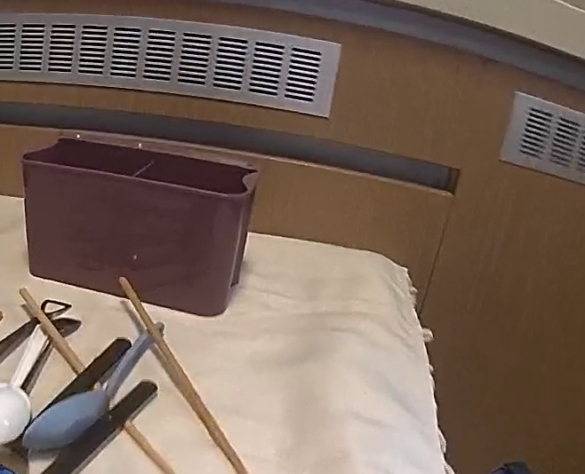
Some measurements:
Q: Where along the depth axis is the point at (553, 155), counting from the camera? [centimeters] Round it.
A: 57 centimeters
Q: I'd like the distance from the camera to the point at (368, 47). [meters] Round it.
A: 0.54 meters
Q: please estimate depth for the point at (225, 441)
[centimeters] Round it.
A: 29 centimeters
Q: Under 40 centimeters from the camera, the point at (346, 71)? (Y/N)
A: N
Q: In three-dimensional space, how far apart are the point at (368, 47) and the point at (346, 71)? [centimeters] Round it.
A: 3 centimeters
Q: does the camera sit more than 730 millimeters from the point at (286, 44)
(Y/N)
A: N
